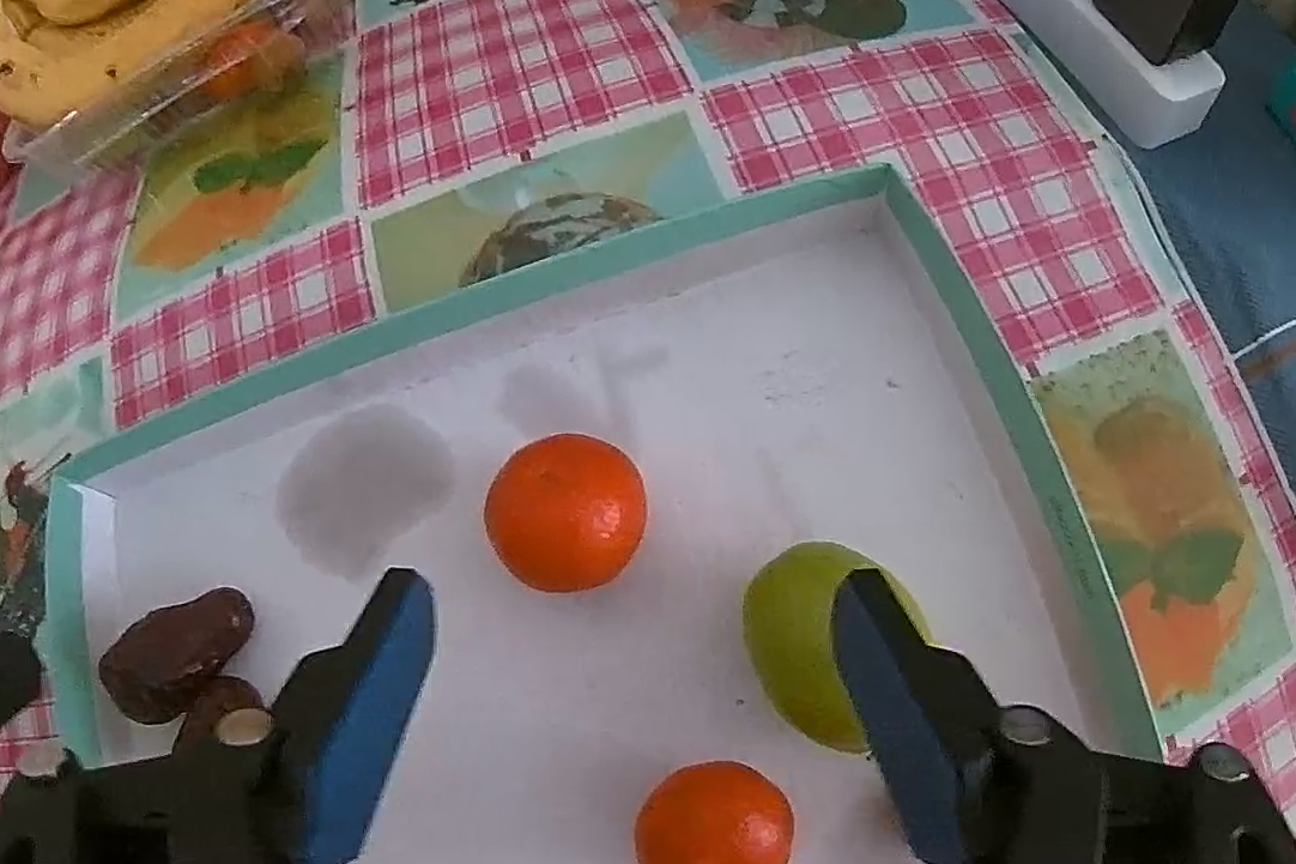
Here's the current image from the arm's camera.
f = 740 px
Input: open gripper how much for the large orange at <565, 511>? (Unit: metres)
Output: 0.039 m.
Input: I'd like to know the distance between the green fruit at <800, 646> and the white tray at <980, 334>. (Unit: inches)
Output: 3.6 in.
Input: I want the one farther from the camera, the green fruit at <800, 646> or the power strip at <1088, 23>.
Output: The power strip.
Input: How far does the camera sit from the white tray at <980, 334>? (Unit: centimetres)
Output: 17.1 cm.
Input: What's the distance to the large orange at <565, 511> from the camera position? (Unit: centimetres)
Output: 16.3 cm.
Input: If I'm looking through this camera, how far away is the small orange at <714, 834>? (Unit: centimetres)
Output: 13.3 cm.
